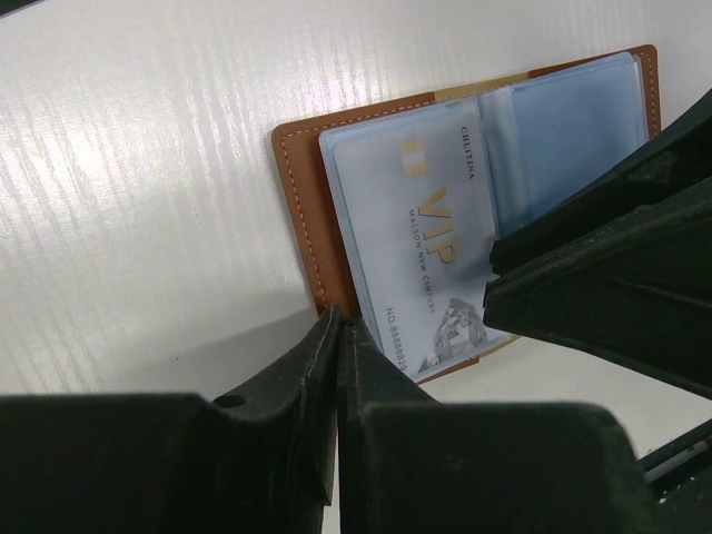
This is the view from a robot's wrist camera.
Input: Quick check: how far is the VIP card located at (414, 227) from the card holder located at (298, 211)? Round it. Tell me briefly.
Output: About 4 centimetres, straight-line.
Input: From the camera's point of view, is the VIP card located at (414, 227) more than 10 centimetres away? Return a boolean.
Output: true
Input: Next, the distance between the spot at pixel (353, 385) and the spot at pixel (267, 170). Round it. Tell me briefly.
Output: The distance is about 8 centimetres.
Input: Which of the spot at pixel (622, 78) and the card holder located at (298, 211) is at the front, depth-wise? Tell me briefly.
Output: The card holder located at (298, 211), it seems.
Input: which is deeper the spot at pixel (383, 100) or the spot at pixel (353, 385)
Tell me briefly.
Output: I think the spot at pixel (383, 100).
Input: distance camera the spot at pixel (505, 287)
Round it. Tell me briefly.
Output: Roughly 13 centimetres from the viewpoint.
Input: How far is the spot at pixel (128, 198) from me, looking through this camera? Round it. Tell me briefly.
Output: Roughly 13 centimetres.
